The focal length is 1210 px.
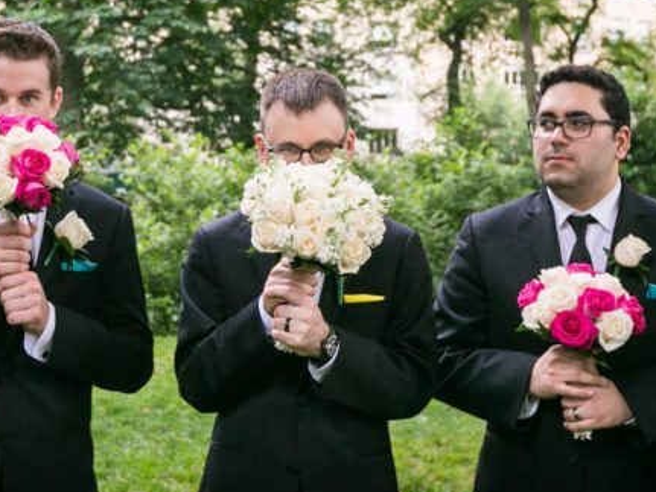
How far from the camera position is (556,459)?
4394 millimetres

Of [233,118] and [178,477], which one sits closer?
[178,477]

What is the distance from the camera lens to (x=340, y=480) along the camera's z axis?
415cm

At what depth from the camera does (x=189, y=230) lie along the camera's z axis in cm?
1309

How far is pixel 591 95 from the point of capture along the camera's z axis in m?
4.72

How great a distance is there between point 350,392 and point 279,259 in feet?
1.92

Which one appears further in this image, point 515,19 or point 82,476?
point 515,19

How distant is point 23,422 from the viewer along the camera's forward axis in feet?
13.3

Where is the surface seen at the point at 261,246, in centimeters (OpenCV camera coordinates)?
(-21, 0, 377)

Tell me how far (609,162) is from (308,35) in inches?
757

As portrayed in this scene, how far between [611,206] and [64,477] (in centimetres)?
227

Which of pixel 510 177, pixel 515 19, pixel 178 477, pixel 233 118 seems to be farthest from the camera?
pixel 515 19

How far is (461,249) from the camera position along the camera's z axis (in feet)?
15.6

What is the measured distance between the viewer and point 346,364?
4076 mm

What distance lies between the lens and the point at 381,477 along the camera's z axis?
167 inches

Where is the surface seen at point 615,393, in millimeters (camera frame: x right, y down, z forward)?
(996, 511, 4249)

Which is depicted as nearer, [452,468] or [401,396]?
[401,396]

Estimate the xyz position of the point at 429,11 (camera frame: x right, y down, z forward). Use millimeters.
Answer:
(3214, -7407, 38258)

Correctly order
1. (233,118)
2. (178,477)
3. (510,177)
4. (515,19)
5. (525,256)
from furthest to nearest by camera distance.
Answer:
(515,19) → (233,118) → (510,177) → (178,477) → (525,256)

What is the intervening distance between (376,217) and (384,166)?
36.6 feet

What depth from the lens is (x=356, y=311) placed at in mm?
4326

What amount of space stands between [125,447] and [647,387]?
5.62m

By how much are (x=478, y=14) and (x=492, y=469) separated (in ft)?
109
